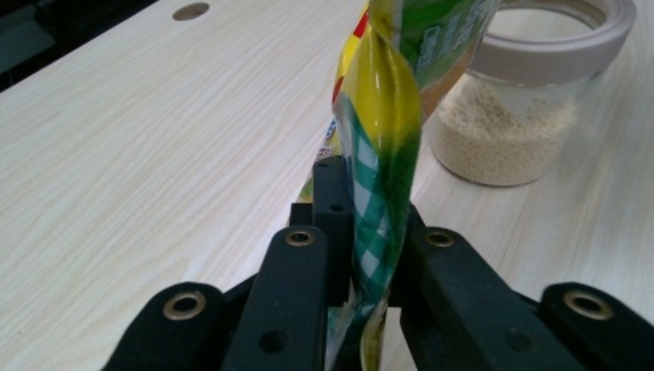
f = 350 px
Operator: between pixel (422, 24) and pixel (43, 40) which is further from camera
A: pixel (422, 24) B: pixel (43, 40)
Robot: B
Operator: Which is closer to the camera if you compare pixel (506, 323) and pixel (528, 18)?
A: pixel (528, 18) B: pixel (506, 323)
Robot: B
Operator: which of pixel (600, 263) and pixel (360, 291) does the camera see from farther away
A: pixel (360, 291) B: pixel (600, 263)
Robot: B
